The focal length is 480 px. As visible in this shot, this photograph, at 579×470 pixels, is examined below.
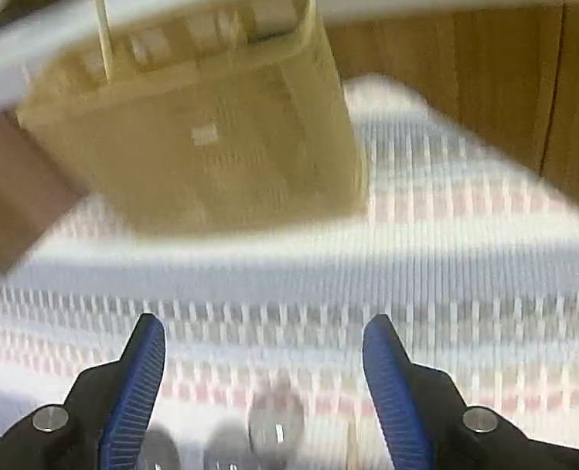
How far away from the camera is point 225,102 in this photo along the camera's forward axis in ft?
0.767

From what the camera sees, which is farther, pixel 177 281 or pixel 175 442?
pixel 177 281

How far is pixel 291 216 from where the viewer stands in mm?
325

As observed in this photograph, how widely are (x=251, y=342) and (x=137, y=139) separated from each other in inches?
5.59

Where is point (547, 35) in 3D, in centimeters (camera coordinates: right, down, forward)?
(23.7, -17.7, 35.8)

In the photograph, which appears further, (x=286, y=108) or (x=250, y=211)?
(x=250, y=211)

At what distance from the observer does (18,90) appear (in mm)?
430

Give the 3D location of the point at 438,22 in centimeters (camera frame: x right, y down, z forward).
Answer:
(12.9, -17.9, 36.2)

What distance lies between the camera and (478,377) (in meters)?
0.240

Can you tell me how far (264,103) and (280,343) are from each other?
0.471 feet

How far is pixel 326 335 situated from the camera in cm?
28.1

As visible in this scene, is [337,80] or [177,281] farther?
[177,281]

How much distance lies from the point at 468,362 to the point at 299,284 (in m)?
0.118

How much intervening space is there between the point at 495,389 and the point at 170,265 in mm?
239

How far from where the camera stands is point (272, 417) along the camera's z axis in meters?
0.264

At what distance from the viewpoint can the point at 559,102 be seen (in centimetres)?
42.4

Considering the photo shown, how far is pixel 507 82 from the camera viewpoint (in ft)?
1.353
